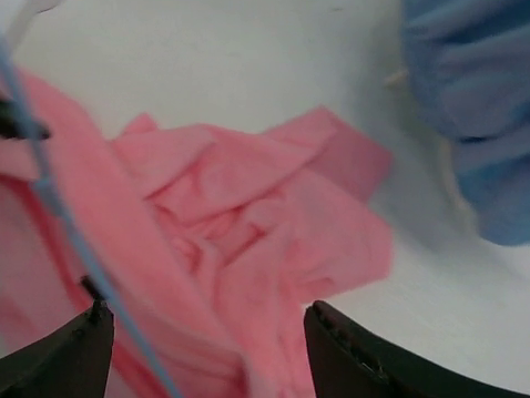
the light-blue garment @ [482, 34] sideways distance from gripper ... 0.154 meters right
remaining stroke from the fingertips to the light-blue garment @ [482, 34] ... 0.165 meters
